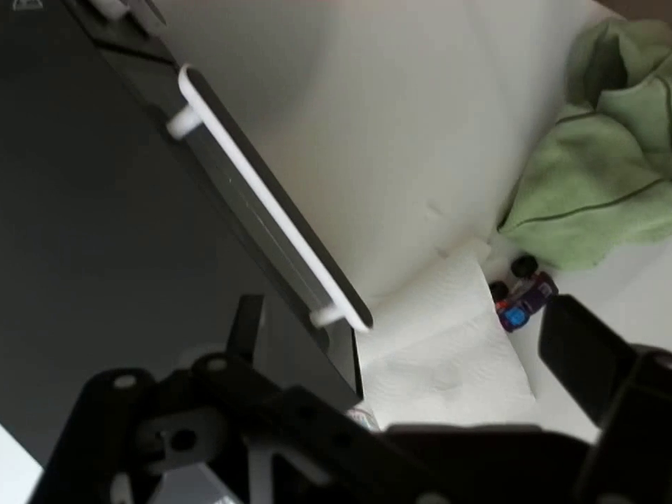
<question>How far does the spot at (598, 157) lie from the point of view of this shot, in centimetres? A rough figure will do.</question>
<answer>48 cm</answer>
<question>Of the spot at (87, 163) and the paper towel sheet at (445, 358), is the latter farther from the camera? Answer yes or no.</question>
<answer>Yes</answer>
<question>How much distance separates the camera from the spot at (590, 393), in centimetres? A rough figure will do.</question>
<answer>14 cm</answer>
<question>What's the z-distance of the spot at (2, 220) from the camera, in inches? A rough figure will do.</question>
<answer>12 in</answer>
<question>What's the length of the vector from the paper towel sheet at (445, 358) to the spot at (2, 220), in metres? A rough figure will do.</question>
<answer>0.43 m</answer>
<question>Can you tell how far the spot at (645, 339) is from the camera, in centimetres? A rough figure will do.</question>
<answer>59 cm</answer>
